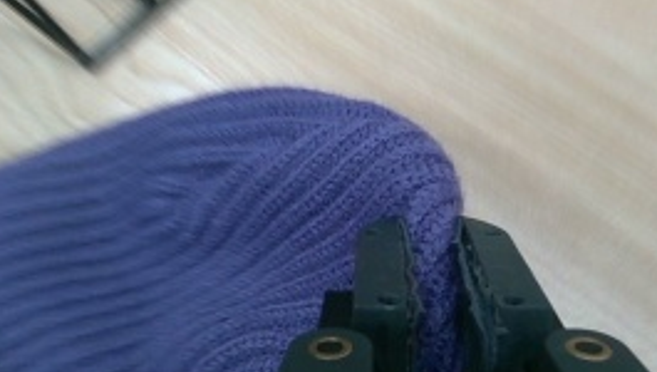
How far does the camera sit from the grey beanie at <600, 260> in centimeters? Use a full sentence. I don't see the grey beanie anywhere in the frame.
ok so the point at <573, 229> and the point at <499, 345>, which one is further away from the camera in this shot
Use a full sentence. Given the point at <573, 229> and the point at <499, 345>, the farther one from the lens is the point at <573, 229>.
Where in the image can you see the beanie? <167, 256>
